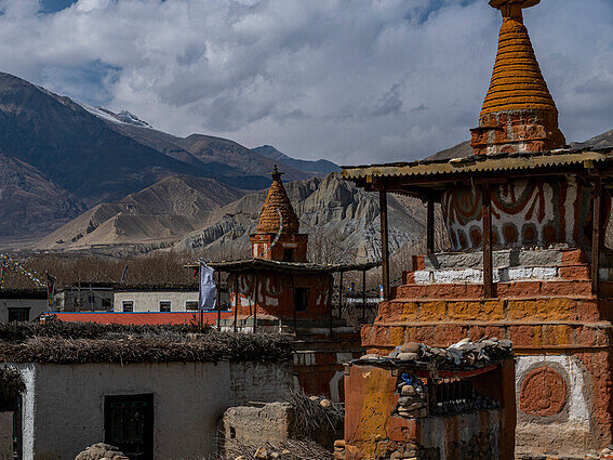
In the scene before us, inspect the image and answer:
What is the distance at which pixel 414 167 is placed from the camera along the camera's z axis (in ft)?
59.8

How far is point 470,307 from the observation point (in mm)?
17934

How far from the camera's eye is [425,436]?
42.9 ft

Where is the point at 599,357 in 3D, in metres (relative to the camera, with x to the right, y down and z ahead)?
(4.57, 1.99, 16.54)

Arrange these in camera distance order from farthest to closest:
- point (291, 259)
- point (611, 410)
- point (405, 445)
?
1. point (291, 259)
2. point (611, 410)
3. point (405, 445)

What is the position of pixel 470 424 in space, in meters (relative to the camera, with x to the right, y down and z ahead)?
(2.20, 2.63, 14.13)

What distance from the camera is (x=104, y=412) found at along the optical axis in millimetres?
20323

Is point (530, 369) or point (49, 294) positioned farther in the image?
point (49, 294)

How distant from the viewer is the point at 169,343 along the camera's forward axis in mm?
21513

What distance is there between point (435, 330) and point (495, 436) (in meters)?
3.42

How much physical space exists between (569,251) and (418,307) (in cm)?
277

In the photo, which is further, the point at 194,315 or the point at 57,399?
the point at 194,315

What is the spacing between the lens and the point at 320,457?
1746 cm

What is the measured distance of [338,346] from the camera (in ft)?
89.2

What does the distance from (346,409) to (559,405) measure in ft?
15.8

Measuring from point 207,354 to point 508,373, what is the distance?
8.44m

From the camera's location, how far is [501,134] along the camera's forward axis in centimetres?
1989

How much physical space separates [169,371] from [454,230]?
6719 mm

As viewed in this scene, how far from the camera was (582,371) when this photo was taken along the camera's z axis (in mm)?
16607

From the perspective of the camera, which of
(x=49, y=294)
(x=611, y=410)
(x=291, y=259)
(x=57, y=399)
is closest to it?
(x=611, y=410)

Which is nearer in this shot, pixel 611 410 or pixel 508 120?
pixel 611 410

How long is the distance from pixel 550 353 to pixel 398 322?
2851mm

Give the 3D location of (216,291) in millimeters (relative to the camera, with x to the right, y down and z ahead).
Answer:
(-3002, 2060, 33854)
